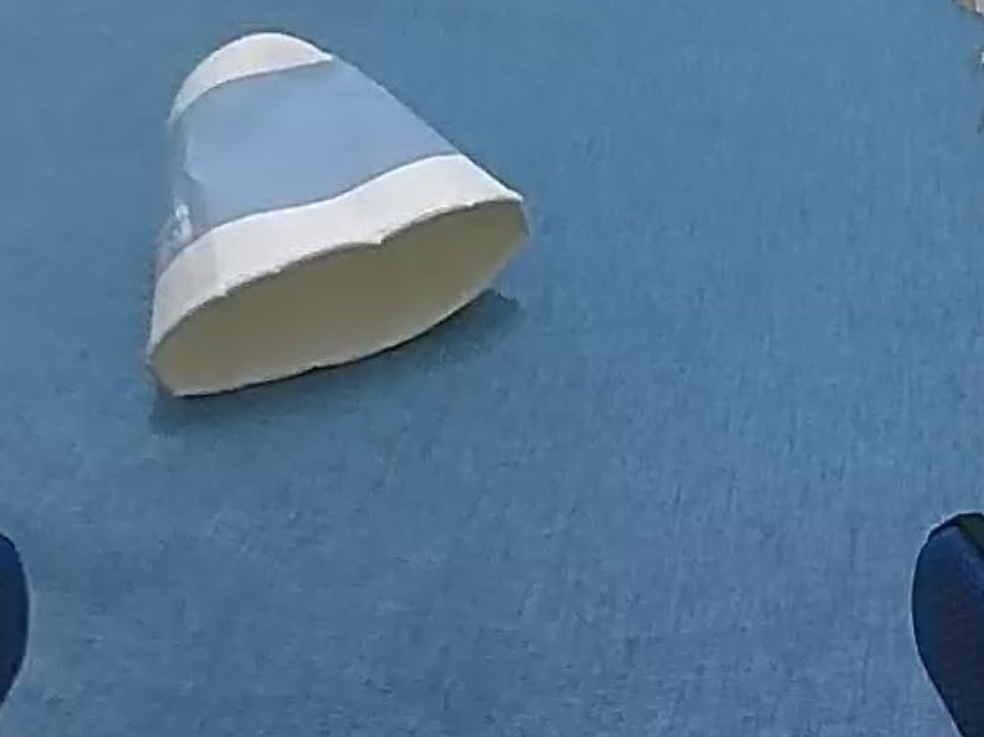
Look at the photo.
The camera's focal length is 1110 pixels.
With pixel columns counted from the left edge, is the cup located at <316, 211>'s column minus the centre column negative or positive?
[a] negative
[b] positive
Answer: a
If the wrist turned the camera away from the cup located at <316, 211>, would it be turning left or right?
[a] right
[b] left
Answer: a
